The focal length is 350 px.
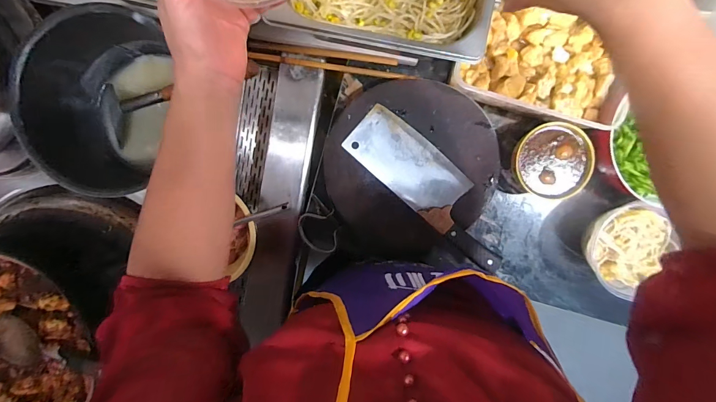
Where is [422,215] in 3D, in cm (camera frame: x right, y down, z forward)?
(9.4, 2.2, 51.1)

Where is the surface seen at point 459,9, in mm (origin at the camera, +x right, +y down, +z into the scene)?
(127, -239, 438)

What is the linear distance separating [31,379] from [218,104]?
53.9 cm

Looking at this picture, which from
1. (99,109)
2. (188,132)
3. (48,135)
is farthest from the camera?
(99,109)

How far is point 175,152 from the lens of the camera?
0.983 feet

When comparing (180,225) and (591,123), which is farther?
(591,123)

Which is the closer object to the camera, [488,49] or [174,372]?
[174,372]

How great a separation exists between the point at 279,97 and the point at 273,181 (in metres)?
0.126

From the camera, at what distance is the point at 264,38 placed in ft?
1.607

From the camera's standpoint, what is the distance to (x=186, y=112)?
288mm

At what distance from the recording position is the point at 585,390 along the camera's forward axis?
42.7 centimetres

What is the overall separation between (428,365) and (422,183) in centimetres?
29.3

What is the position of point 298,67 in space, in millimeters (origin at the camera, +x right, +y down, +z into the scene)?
(-88, -197, 517)

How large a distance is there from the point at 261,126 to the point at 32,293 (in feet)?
1.342

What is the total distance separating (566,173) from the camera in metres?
0.502

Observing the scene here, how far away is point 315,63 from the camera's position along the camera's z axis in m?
0.525

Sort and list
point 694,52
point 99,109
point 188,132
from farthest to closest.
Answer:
point 99,109 > point 188,132 > point 694,52

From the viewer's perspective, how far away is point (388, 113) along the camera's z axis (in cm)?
49.8

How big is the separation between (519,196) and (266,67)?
45.2 cm

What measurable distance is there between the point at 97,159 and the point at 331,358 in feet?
1.615

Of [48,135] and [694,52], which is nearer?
[694,52]

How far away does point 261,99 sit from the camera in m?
0.572

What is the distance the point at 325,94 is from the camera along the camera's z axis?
53.6 centimetres
